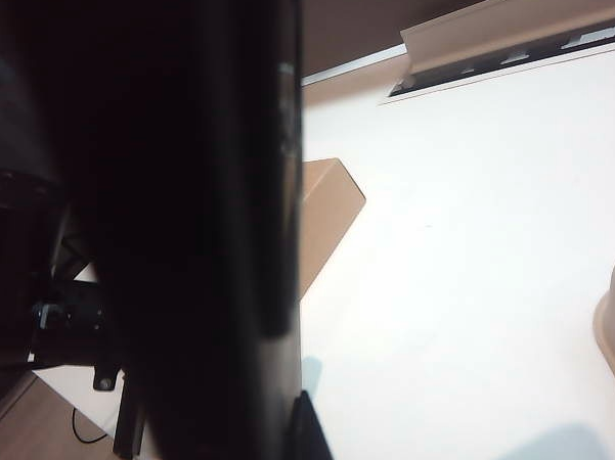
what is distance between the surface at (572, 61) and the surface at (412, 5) 11.5 inches
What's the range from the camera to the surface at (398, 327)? 14.6 inches
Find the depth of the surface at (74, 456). 62.2 inches
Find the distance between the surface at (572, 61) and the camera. 19.9 inches
